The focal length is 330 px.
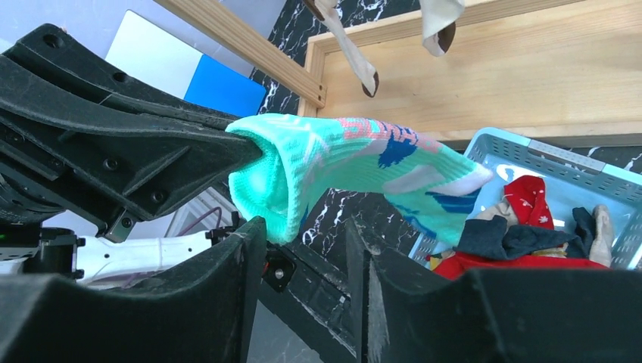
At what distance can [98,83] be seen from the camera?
0.527ft

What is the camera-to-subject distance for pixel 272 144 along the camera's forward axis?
16.0 cm

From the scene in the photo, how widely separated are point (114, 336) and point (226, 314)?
4.3 cm

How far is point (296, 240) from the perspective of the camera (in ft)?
2.193

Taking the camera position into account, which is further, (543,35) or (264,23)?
(264,23)

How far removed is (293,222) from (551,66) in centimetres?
52.5

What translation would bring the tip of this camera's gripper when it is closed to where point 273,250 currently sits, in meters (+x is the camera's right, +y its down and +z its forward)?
(-0.092, 0.120, 0.536)

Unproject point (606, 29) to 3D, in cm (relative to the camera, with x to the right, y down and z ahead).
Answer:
(40.1, -21.9, 45.7)

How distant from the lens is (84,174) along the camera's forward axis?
0.162 m

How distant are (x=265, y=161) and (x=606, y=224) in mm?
408

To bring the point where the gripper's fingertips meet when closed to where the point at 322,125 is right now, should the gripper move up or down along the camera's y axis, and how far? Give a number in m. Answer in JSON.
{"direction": "up", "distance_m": 0.046}

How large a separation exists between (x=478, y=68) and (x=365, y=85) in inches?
8.86

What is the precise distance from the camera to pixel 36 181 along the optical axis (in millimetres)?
159

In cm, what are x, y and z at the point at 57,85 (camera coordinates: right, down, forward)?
(-12.9, -4.9, 15.9)

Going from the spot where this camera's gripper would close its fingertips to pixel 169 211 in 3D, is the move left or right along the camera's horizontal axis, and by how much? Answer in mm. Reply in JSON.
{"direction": "left", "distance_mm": 78}

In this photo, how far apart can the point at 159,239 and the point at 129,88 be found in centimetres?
43.9

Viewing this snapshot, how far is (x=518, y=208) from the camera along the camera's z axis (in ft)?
1.448

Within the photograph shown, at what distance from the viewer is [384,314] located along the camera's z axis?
65mm

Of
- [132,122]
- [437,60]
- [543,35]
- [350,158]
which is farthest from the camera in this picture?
[437,60]

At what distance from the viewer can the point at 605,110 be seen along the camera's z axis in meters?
0.440

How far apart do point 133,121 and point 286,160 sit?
0.259 ft

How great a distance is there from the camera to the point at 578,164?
1.257 ft

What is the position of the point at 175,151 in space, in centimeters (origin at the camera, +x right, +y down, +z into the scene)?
(-7.4, -1.7, 16.6)

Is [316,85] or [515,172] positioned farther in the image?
[316,85]

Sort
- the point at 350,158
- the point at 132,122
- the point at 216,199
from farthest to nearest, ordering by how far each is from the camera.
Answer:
the point at 216,199
the point at 350,158
the point at 132,122

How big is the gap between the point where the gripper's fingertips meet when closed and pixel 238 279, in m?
0.055

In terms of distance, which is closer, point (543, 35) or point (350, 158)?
point (350, 158)
